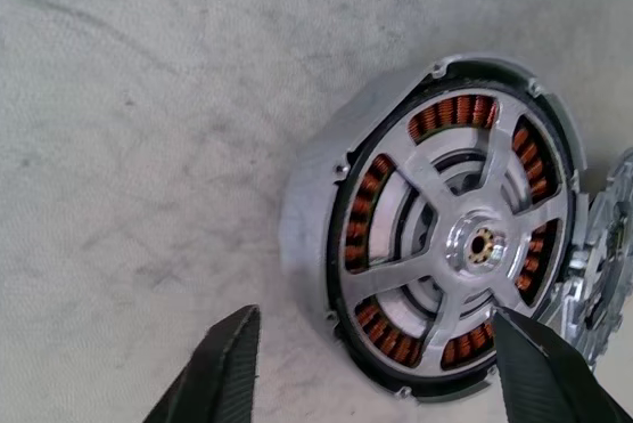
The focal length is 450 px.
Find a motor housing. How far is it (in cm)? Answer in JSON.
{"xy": [309, 224], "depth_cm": 10.8}
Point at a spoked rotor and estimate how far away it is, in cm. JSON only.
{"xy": [469, 244], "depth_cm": 12.0}
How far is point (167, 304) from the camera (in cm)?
11.3
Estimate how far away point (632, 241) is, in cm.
18.1
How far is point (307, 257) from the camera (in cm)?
10.9
